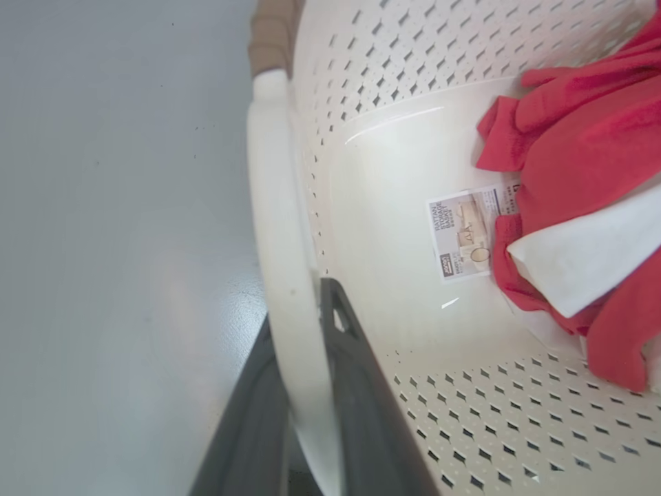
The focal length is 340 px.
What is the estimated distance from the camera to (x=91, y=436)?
0.343 meters

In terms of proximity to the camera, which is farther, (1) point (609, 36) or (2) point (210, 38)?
(2) point (210, 38)

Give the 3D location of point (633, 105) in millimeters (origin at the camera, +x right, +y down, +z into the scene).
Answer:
(139, -65, 152)

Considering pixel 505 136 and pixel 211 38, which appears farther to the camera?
pixel 211 38

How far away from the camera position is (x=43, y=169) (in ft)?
1.100

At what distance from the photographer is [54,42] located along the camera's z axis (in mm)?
328

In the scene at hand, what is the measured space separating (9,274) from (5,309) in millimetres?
39

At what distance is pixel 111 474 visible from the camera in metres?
0.344

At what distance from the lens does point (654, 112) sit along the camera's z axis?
152 millimetres

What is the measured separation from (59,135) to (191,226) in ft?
0.601

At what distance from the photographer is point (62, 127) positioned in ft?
1.095

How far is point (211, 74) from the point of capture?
0.317 m

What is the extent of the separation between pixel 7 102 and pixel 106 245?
19.1 cm

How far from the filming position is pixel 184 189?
32.5cm

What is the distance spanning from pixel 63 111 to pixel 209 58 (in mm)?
171

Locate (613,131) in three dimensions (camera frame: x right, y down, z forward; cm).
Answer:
(13.3, -5.5, 15.7)
